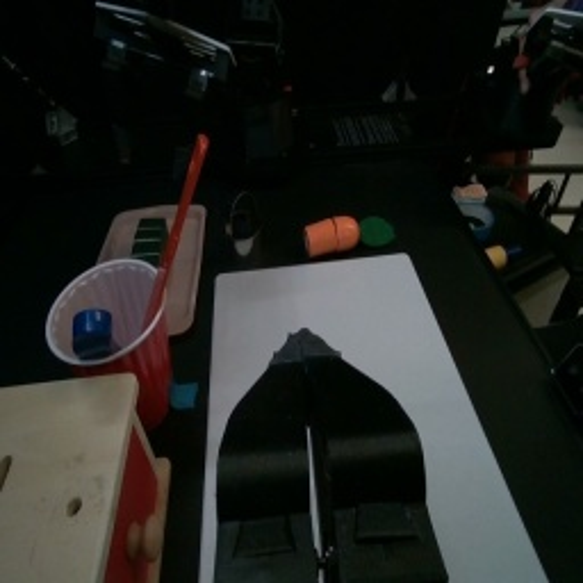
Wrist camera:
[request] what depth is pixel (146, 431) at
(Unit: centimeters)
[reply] 35.2
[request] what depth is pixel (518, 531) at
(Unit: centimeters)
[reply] 29.5
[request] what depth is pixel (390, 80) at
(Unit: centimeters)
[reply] 79.9
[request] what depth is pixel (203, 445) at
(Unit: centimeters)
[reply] 34.7
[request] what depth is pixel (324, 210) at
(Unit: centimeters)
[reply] 57.2
